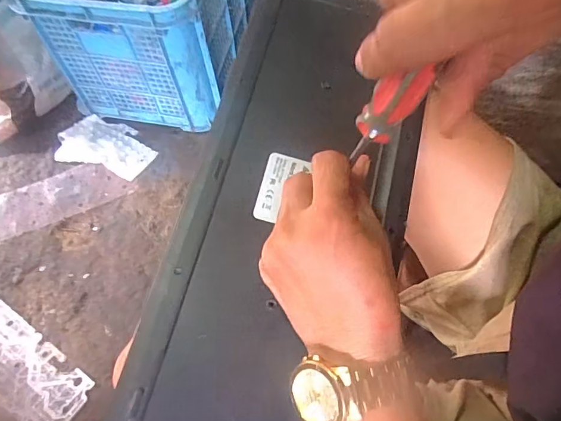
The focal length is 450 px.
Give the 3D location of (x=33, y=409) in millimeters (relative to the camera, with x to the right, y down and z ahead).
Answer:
(-392, 317, 702)

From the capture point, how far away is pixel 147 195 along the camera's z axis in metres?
0.927

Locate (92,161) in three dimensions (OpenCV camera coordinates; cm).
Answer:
(-40.0, -10.2, 96.9)

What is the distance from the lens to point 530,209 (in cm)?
40.5

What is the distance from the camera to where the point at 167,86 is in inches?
35.85

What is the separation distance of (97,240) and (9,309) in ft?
0.625

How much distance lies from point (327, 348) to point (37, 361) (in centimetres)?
67.6

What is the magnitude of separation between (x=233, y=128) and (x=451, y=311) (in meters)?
0.322

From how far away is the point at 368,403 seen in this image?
235 mm

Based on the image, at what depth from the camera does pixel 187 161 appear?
974 mm

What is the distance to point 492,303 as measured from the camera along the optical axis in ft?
1.495

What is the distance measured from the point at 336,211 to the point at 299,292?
0.053m

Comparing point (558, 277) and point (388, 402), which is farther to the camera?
point (558, 277)

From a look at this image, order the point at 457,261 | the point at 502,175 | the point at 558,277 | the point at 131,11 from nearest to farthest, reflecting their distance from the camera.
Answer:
1. the point at 558,277
2. the point at 502,175
3. the point at 457,261
4. the point at 131,11

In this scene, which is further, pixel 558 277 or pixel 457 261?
pixel 457 261

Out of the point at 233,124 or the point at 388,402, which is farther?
the point at 233,124

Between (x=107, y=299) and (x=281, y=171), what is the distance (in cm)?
58.2

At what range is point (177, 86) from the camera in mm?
898

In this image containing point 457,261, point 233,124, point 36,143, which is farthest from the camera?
point 36,143

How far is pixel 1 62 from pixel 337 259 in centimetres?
93.9

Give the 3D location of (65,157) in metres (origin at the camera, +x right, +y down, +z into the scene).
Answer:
(-0.454, -0.109, 0.968)

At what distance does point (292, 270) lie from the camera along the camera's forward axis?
0.252 m

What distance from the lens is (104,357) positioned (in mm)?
750
